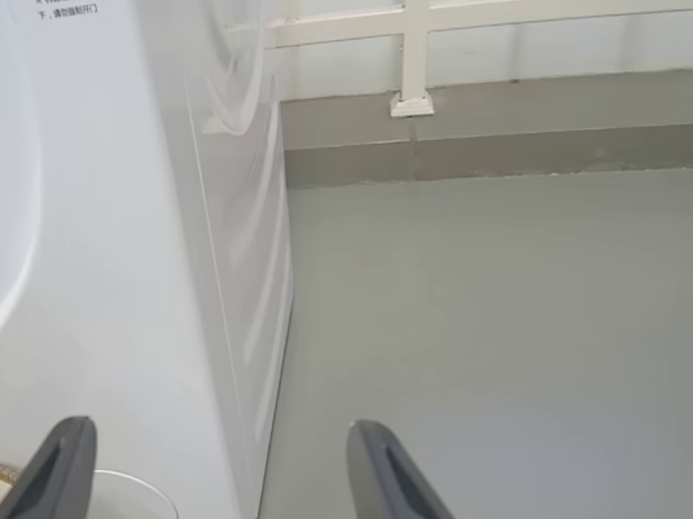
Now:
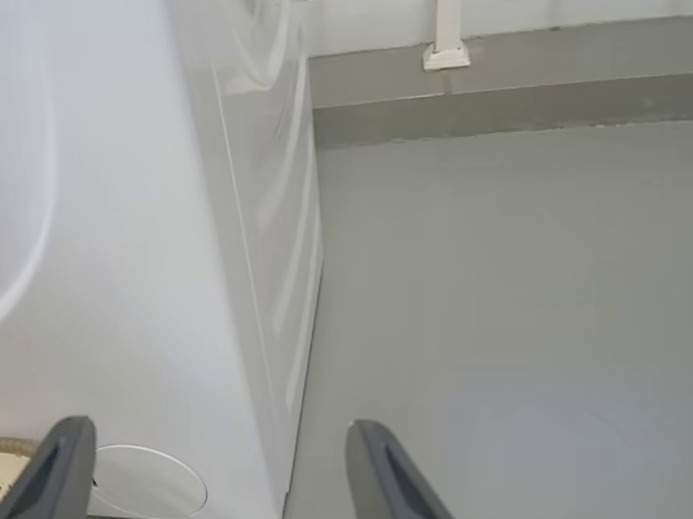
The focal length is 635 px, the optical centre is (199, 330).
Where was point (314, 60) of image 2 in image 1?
[285, 104]
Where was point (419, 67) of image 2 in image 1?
[385, 114]
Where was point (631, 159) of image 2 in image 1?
[584, 205]
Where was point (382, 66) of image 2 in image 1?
[351, 112]
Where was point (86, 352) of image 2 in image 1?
[63, 379]
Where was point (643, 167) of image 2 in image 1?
[594, 213]
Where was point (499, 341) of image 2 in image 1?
[459, 375]
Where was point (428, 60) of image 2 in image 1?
[394, 107]
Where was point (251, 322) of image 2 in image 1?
[222, 353]
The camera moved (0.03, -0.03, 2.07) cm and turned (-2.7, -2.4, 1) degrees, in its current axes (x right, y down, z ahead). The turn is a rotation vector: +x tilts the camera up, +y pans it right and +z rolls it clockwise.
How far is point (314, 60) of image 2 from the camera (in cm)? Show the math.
Match in image 1: (285, 104)
Lens distortion: small
With the camera's turn undone = (285, 104) rotated by (2.7, 2.4, -1) degrees = (310, 66)
Shift in y = 66 − 60 = 6 px, too small to triangulate
Estimated depth ≈ 108.9 cm
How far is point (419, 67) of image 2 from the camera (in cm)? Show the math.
Match in image 1: (385, 114)
Lens distortion: small
With the camera's turn undone = (385, 114) rotated by (2.7, 2.4, -1) degrees = (414, 73)
Shift in y = 73 − 67 = 6 px, too small to triangulate
Estimated depth ≈ 101.0 cm
